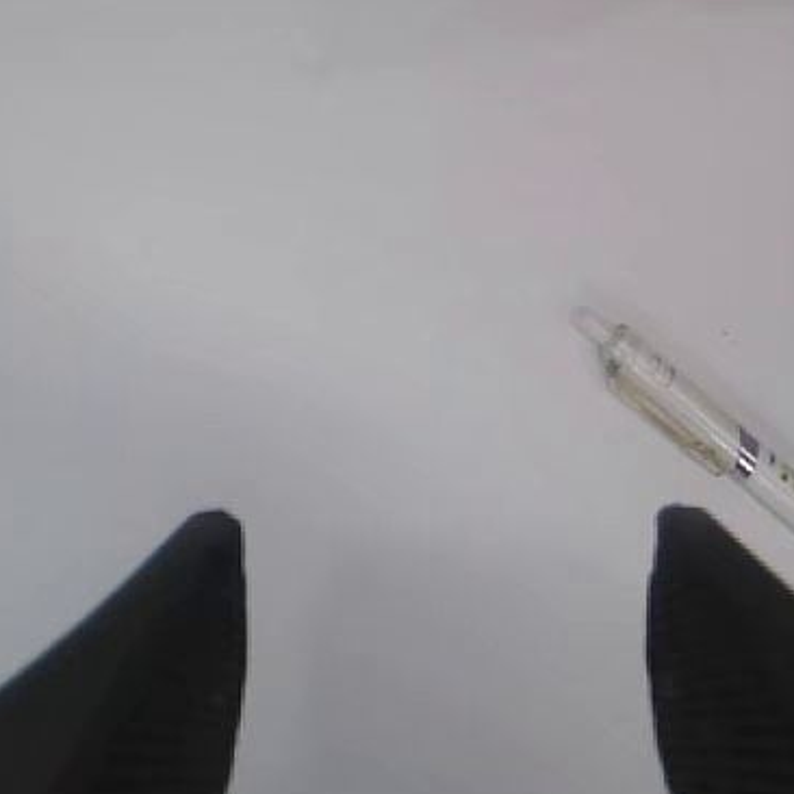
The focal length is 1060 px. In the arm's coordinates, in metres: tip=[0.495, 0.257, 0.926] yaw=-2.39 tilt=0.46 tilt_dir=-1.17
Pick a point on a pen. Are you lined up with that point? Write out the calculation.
Pen: at (638, 374)
Where the gripper would land: (337, 465)
Gap right in the picture ≈ 0.081 m
Gap up in the picture ≈ 0.025 m
Picture right, in the arm's axes = (cos(yaw), sin(yaw)) = (cos(-2.39), sin(-2.39)) = (-0.731, -0.683)
Picture up, in the arm's axes = (-sin(yaw), cos(yaw)) = (0.683, -0.731)
Move = gap right × picture right + gap up × picture up = 0.081 × (-0.731, -0.683) + 0.025 × (0.683, -0.731) = (-0.042, -0.074) m
New position = tip + move = (0.495, 0.257) + (-0.042, -0.074) = (0.453, 0.183) m
Length of the move = √((-0.042)² + (-0.074)²) = 0.085 m
Lined up (within 0.02 m)? 0.085 ≥ 0.02, so no
